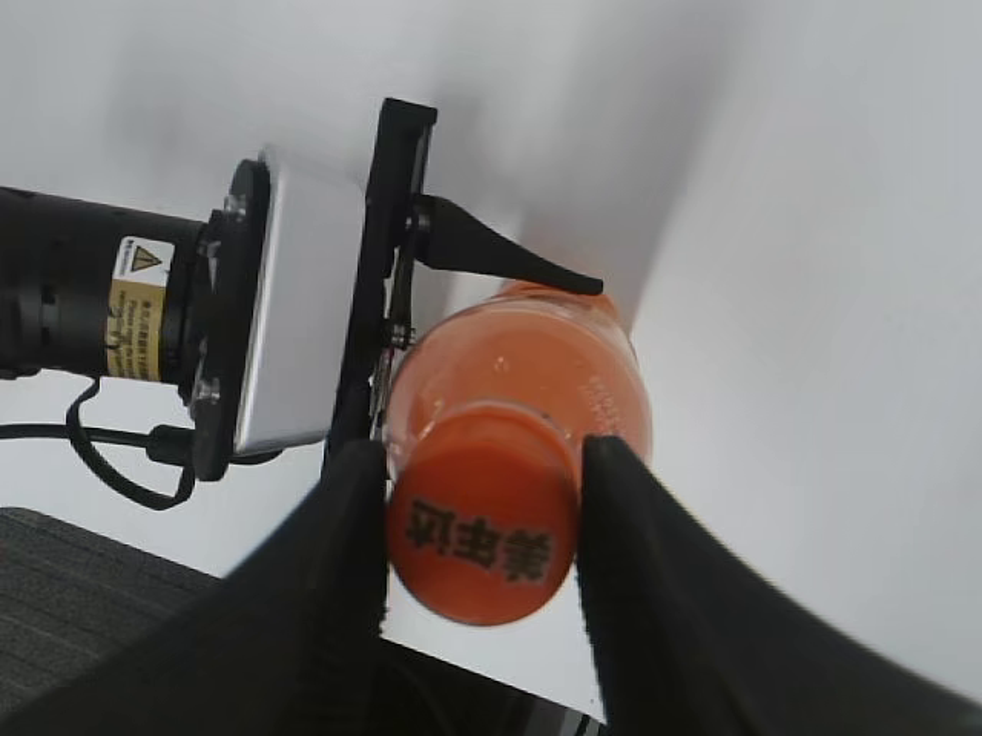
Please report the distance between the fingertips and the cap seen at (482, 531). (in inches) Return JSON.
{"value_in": 0.4}

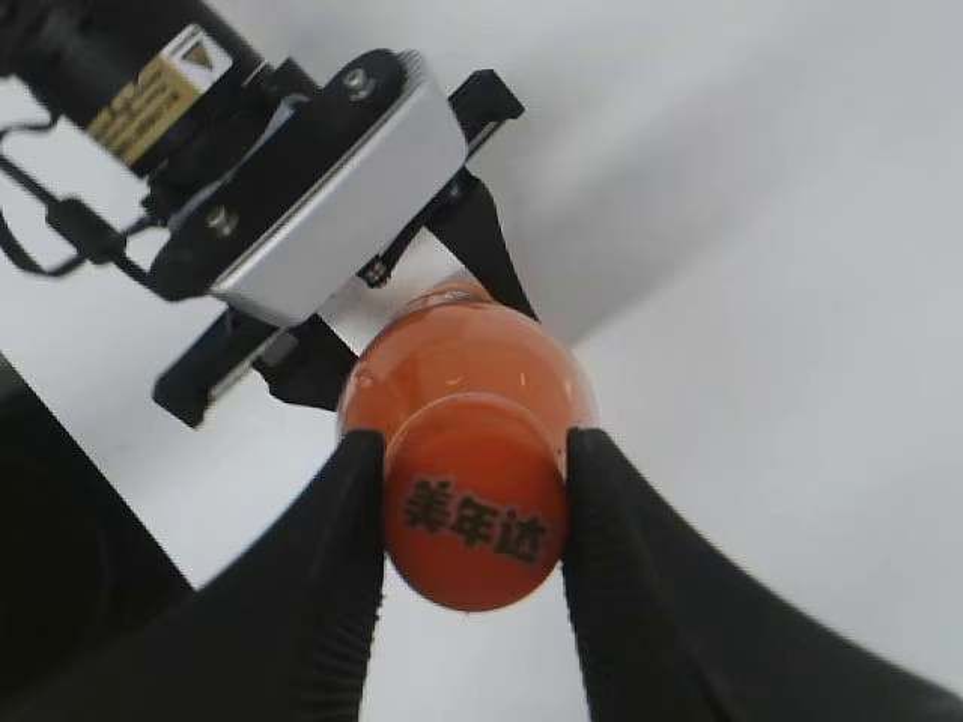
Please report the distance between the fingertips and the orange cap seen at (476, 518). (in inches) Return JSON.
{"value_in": 0.4}

